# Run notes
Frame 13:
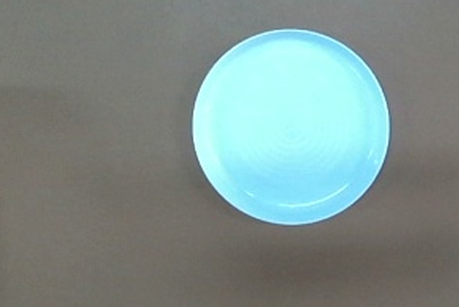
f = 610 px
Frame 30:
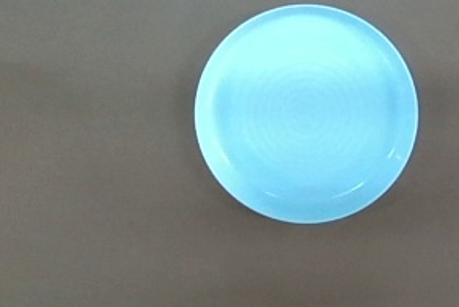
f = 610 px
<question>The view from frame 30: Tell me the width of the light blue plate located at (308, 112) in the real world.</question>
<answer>Probably around 186 millimetres.</answer>
